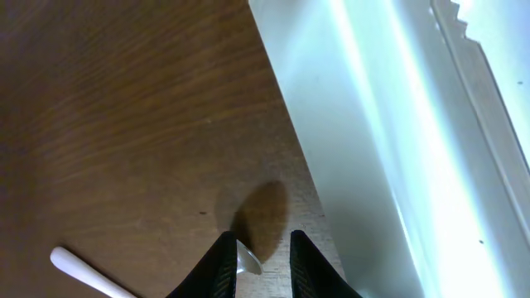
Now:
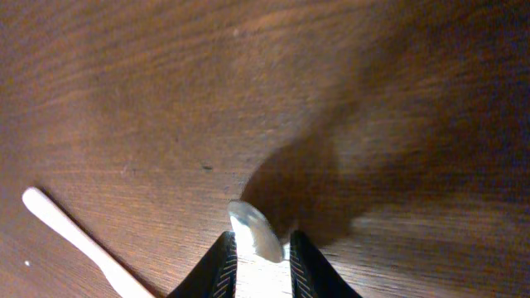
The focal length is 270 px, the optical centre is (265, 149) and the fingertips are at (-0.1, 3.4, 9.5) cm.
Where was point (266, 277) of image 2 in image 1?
[256, 288]
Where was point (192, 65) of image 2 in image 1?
[182, 143]
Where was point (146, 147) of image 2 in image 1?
[154, 203]
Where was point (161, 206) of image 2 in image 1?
[172, 247]
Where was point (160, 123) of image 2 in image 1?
[163, 185]
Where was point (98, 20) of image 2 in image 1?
[109, 115]
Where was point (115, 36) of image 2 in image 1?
[123, 125]
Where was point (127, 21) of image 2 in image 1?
[130, 116]
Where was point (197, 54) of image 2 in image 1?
[185, 136]
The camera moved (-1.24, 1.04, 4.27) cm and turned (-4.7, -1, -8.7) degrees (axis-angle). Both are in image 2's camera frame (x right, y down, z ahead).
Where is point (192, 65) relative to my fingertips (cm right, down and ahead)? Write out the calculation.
Same point in image 1: (182, 143)
Lens distortion: small
With the camera's turn undone = (182, 143) rotated by (4.7, 1, 8.7) degrees = (190, 109)
Parallax in y = 109 - 65 = 44 px
Pixels from centre = 109 - 149 = -40 px
Depth = (focal length * move down - pixels from centre * move ahead) / parallax = (270 * 1.04 - (-40) * 4.27) / 44 = (280.8 - (-170.8)) / 44 = 451.6 / 44 = 10.3 cm
Right of the camera = (x - centre x) * depth / focal length = (192 - 265) * 10.3 / 270 = -2.8 cm
Down from the camera = (y - centre y) * depth / focal length = (65 - 149) * 10.3 / 270 = -3.2 cm
Offset = (right, down, depth) - fingertips = (-2.8, -3.2, 10.3) - (-0.1, 3.4, 9.5) = (-2.7, -6.6, 0.8) cm
Would closing now pinch that exact spot? no
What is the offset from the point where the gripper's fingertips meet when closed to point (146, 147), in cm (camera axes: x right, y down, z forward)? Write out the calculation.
Same point in image 1: (154, 203)
Lens distortion: small
With the camera's turn undone = (154, 203) rotated by (4.7, 1, 8.7) degrees = (155, 163)
Parallax in y = 163 - 147 = 16 px
Pixels from centre = 163 - 149 = 14 px
Depth = (focal length * move down - pixels from centre * move ahead) / parallax = (270 * 1.04 - 14 * 4.27) / 16 = (280.8 - 59.78) / 16 = 221.02 / 16 = 13.8 cm
Right of the camera = (x - centre x) * depth / focal length = (146 - 265) * 13.8 / 270 = -6.1 cm
Down from the camera = (y - centre y) * depth / focal length = (147 - 149) * 13.8 / 270 = -0.1 cm
Offset = (right, down, depth) - fingertips = (-6.1, -0.1, 13.8) - (-0.1, 3.4, 9.5) = (-6.0, -3.5, 4.3) cm
Would closing now pinch that exact spot? no
